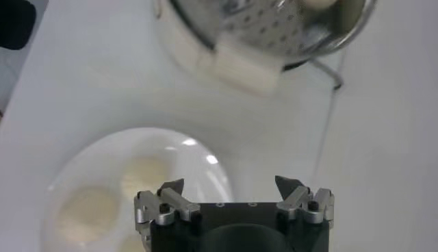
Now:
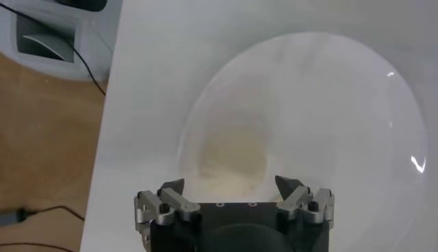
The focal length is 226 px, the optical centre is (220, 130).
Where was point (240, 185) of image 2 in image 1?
[96, 230]
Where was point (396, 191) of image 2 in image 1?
hidden
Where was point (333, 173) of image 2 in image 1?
hidden
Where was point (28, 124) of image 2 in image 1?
out of view
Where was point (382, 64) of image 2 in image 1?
[204, 149]
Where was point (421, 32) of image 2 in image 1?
[237, 128]
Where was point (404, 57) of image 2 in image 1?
[226, 142]
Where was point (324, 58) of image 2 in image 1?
[165, 143]
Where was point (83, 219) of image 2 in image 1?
out of view
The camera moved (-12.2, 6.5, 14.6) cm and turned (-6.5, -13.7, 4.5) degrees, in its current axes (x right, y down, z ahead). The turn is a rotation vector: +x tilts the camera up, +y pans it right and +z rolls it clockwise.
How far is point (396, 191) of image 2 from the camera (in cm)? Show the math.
In image 1: hidden, so can't triangulate
Estimated depth ≈ 30.0 cm
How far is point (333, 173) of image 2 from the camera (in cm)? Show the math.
In image 1: hidden, so can't triangulate
Estimated depth ≈ 29.0 cm
